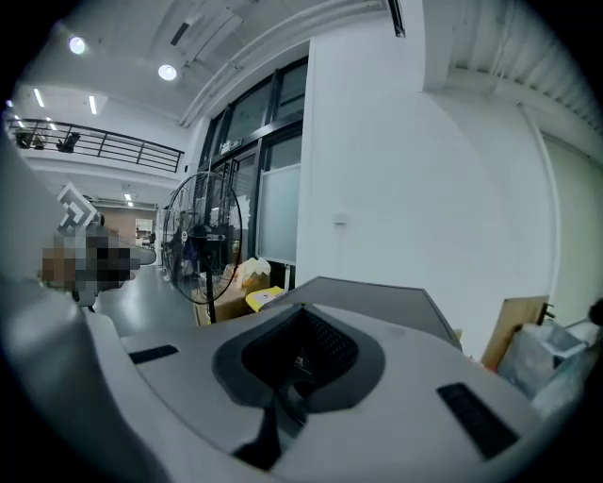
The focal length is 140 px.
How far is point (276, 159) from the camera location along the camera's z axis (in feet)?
6.58

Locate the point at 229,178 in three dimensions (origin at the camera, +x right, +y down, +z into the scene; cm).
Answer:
(-138.5, -105.1, 239.9)

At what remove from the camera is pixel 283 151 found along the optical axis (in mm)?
1949

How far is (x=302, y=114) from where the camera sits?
1544 millimetres

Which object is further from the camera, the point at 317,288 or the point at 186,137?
the point at 186,137

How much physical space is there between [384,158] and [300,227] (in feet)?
2.83

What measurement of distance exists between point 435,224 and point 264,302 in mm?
1351

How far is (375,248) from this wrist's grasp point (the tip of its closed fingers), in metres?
0.97

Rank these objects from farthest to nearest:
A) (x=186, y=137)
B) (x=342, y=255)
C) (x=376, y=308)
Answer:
(x=186, y=137) → (x=342, y=255) → (x=376, y=308)

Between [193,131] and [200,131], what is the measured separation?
0.76 metres

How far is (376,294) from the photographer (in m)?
0.56

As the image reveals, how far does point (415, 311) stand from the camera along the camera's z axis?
379 millimetres

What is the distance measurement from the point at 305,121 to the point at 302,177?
2.121 feet

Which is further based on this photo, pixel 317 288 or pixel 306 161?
pixel 306 161

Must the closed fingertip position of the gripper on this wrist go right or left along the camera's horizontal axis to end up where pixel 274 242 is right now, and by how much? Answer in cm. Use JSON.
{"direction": "left", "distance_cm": 37.6}

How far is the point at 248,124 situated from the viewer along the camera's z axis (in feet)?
8.13

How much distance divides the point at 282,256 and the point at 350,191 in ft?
3.79

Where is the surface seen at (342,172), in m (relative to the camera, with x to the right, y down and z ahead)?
(0.308, -0.497, 1.057)

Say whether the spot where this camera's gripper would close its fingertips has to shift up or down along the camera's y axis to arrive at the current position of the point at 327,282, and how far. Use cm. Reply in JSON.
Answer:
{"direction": "down", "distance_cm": 20.3}

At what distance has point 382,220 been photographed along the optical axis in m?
0.91

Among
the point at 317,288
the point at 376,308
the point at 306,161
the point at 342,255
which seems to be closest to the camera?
the point at 376,308

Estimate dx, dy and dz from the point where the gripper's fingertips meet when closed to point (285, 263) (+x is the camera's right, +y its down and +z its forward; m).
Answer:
(-0.227, 0.310, 1.671)

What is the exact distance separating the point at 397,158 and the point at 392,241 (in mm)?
591

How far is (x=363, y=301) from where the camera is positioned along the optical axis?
50.3cm

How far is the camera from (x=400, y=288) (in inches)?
24.03

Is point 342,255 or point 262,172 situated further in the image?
point 262,172

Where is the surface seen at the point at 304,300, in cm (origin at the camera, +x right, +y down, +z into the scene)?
(0.5, 25.0, 51.7)
